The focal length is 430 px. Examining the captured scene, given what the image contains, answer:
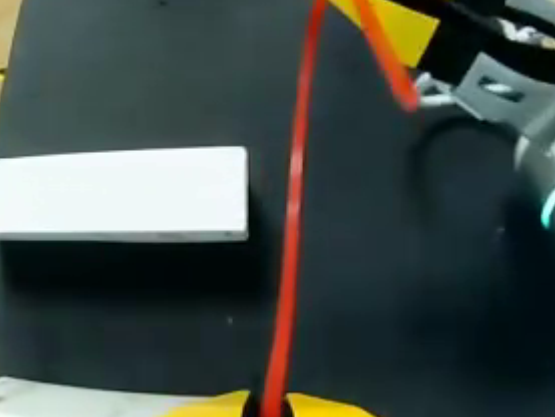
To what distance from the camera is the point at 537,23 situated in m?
0.123

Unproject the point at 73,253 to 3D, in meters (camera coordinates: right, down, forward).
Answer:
(-0.209, 0.046, 0.398)

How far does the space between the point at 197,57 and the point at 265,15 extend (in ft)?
0.305

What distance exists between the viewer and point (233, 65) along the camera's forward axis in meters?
0.437

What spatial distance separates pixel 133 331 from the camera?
0.391 m

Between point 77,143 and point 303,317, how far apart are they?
11.69 inches

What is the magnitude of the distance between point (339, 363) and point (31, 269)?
13.16 inches

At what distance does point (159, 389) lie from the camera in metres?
0.383

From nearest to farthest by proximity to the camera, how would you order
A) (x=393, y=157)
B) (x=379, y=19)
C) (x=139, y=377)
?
(x=379, y=19) < (x=139, y=377) < (x=393, y=157)

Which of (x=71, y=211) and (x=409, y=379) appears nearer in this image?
(x=71, y=211)

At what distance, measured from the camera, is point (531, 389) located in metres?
0.404

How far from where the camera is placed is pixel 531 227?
432 millimetres

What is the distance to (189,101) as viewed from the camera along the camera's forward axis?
16.85 inches

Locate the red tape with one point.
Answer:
(289,179)

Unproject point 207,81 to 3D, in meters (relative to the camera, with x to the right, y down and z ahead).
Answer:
(-0.074, -0.135, 0.432)

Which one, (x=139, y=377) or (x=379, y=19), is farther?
(x=139, y=377)

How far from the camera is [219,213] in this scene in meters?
0.303

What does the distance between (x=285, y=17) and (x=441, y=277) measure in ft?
1.095
